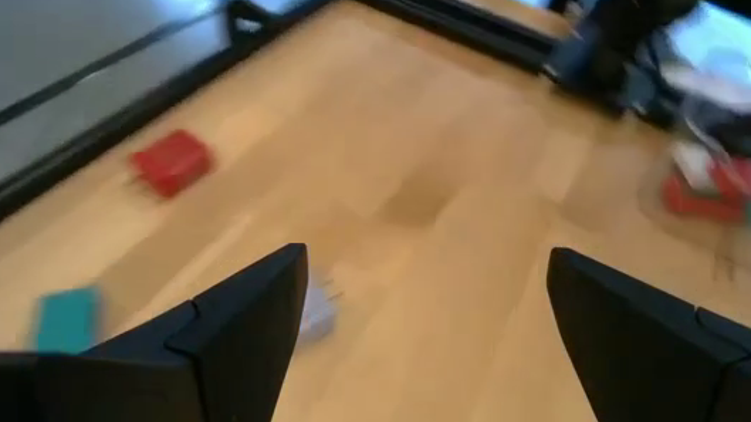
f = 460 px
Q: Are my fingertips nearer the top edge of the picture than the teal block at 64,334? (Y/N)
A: Y.
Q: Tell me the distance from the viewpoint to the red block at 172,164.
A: Estimated at 390 millimetres.
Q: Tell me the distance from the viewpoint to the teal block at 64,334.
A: Estimated at 301 millimetres.
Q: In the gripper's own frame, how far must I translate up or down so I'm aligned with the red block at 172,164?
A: The gripper's vertical error to the red block at 172,164, expressed in its own frame, is 61 millimetres down.
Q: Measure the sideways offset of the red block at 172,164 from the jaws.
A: Just about 191 millimetres to the left.
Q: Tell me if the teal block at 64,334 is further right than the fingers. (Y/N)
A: N
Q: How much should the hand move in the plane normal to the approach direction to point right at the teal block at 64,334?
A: It's 221 millimetres to the left and 140 millimetres down in the gripper's frame.
